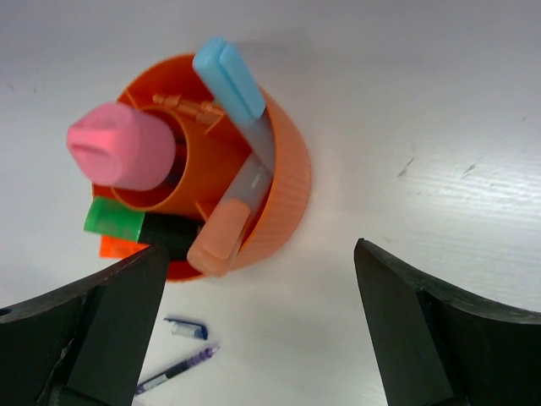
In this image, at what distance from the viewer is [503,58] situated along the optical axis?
0.753 feet

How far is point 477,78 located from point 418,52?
0.154 ft

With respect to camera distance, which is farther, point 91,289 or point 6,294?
point 6,294

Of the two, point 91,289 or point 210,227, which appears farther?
point 210,227

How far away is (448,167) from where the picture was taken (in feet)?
0.780

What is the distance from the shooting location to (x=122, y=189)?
0.201 meters

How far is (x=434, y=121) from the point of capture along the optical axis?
244 mm

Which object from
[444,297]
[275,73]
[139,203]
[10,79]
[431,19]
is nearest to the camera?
[444,297]

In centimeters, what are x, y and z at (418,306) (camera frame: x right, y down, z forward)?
(3.7, 2.6, 8.4)

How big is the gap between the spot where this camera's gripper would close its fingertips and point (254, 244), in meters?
0.049

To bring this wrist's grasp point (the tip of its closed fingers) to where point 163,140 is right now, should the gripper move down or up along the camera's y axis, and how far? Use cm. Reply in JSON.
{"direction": "up", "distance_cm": 5.3}

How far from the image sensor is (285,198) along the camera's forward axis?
0.208 meters

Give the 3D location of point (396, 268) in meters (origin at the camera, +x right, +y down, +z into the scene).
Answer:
(0.039, 0.020, 0.105)

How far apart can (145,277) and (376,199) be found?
186 millimetres

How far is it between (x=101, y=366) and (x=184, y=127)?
129 mm

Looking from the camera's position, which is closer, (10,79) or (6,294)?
(6,294)

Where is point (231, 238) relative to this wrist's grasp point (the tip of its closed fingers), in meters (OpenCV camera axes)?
(-0.016, -0.002, 0.022)

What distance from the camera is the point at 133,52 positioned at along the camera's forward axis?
1.220 ft

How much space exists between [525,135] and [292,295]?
0.202 metres

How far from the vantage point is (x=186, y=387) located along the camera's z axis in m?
0.308

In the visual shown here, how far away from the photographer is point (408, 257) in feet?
0.798

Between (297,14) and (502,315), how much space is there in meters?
0.300

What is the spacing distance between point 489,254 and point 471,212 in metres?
0.030

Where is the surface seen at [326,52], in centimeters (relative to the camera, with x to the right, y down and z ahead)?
(4.6, -12.9, 28.2)

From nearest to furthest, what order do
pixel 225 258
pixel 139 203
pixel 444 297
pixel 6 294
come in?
pixel 444 297
pixel 225 258
pixel 139 203
pixel 6 294

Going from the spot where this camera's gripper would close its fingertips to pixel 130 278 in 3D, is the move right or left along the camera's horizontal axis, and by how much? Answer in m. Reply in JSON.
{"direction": "left", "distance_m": 0.042}

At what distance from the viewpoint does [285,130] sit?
21.2 centimetres
